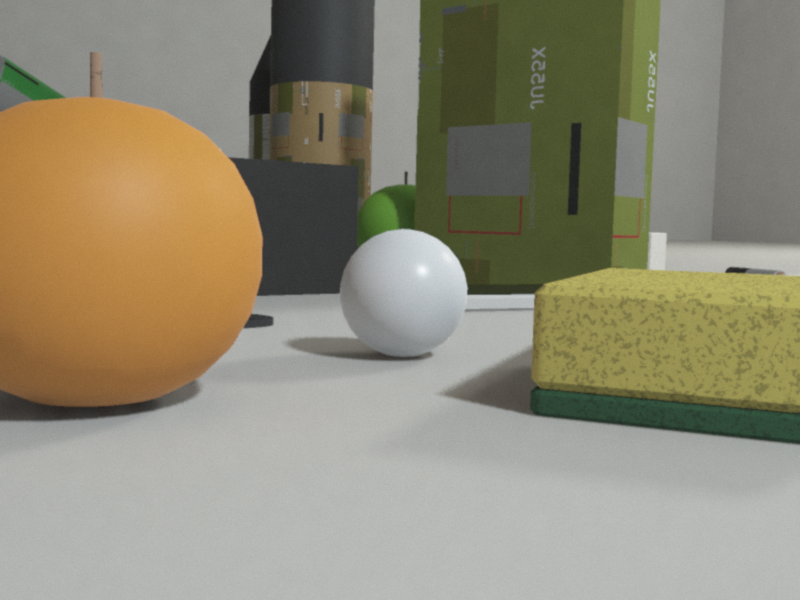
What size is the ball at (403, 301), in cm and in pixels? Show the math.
True size ≈ 3.8 cm
Endpoints: (403, 229), (403, 356)
Size in the image = 356 - 229 = 127 px
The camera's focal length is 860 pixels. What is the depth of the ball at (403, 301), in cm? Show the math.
Distance = focal length * true size / size in the image = 860 * 3.8 / 127 = 25.7 cm
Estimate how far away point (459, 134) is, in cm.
59.4
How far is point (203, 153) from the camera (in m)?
0.177
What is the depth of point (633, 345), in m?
0.180
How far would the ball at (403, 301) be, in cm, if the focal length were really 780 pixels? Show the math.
Distance = focal length * true size / size in the image = 780 * 3.8 / 127 = 23.3 cm
